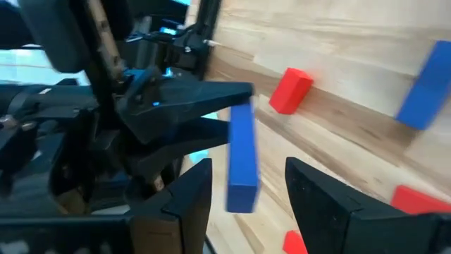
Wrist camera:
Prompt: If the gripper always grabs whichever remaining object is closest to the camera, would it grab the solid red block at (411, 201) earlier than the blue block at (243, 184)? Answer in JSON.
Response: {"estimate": "no"}

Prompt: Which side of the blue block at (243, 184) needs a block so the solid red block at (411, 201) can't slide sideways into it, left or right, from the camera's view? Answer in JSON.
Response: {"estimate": "right"}

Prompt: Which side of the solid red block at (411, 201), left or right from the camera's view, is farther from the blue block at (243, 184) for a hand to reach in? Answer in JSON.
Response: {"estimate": "right"}

